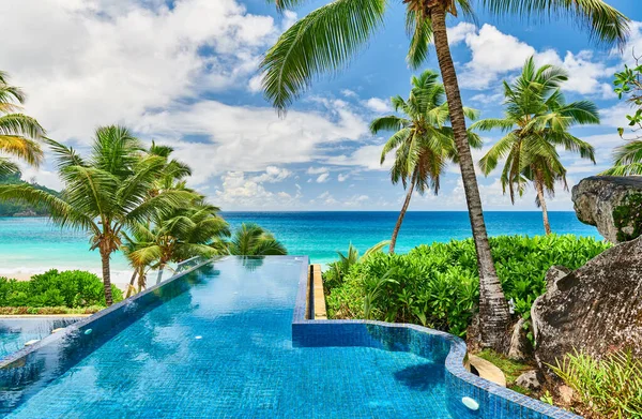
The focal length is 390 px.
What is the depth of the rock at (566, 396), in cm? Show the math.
Endpoints: (565, 385), (565, 404)
True span ≈ 17.8 cm
Span in the image = 404 - 385 = 19 px
Distance = focal length * true span / span in the image = 390 * 17.8 / 19 = 365.4 cm
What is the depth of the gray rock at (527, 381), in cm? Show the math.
Endpoints: (514, 382), (540, 382)
True span ≈ 26.6 cm
Span in the image = 540 - 514 = 26 px
Distance = focal length * true span / span in the image = 390 * 26.6 / 26 = 399.0 cm
